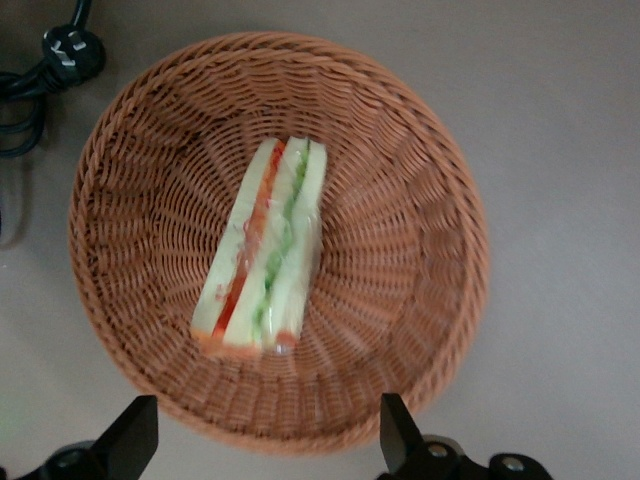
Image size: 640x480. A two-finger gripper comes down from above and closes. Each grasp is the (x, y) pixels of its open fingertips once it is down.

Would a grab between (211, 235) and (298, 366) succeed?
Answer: No

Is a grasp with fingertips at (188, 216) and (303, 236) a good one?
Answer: No

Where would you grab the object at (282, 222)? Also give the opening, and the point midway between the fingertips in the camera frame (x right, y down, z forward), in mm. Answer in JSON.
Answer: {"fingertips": [[181, 284], [333, 320]], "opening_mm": 85, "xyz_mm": [-36, 31, 207]}

